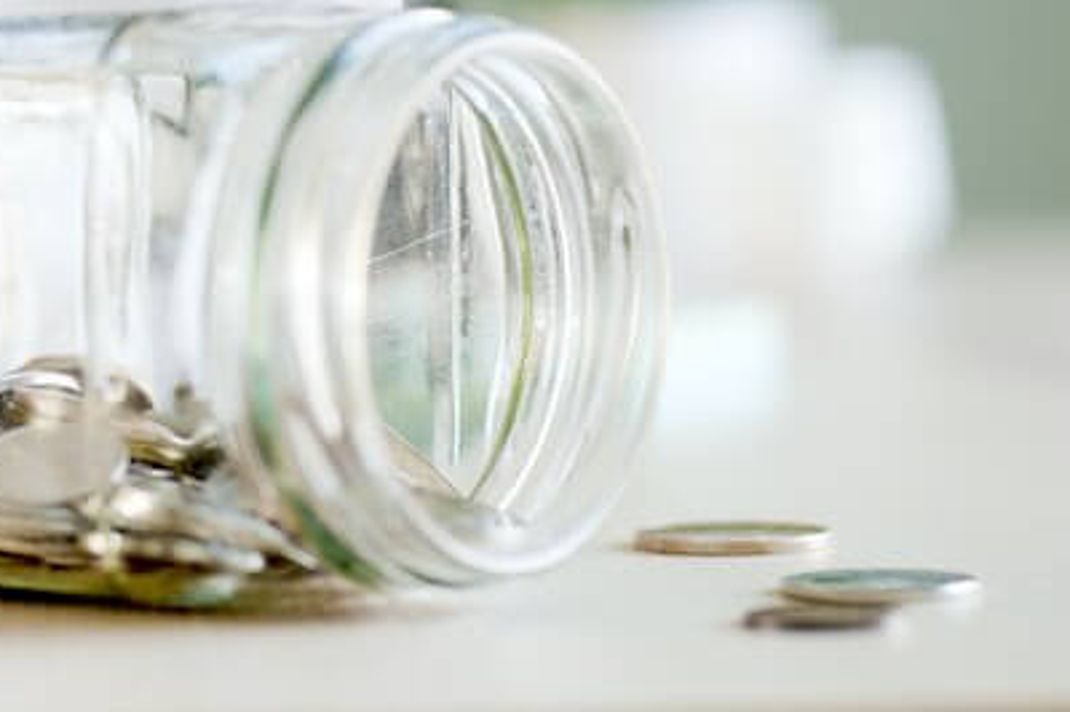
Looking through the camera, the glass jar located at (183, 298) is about four hundred ninety-nine millimetres away.
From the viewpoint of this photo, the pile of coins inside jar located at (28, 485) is five hundred eight millimetres away.
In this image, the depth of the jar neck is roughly five hundred forty-seven millimetres.
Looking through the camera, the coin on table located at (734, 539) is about five hundred sixty-nine millimetres away.
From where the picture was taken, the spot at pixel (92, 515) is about five hundred eight millimetres away.
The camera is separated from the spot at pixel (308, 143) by four hundred ninety-five millimetres.
